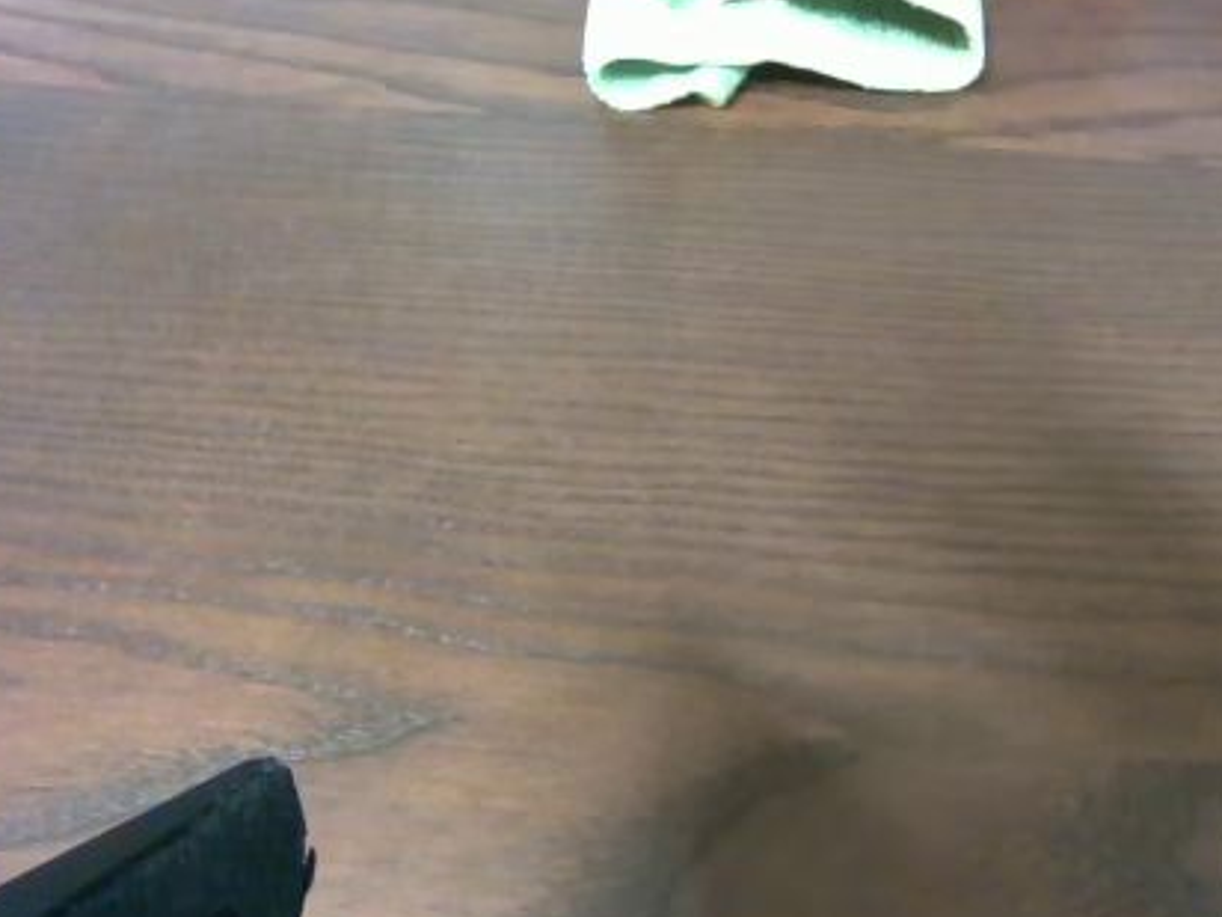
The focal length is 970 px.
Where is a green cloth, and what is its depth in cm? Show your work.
Location: (873, 22)
Edges: (585, 35), (983, 35)
Apparent size = 983 − 585 = 398 px
Physical size ≈ 11.6 cm
Depth = focal length × physical size ÷ apparent size = 970 × 11.6 ÷ 398 = 28.3 cm
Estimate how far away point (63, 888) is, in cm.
6.7
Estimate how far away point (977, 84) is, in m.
0.30
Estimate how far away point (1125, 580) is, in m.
0.21
